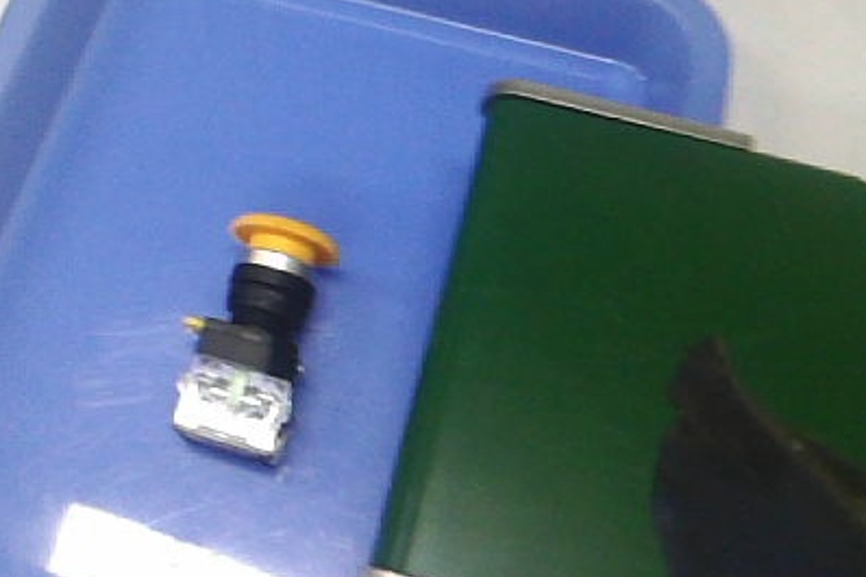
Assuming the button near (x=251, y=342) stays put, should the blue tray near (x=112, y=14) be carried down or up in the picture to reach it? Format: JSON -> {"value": "down"}
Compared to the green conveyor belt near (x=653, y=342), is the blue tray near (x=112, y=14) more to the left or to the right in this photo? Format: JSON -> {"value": "left"}
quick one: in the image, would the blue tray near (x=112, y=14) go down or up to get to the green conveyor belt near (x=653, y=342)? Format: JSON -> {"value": "down"}
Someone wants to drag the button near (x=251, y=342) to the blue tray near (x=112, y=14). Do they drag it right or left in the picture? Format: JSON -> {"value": "left"}
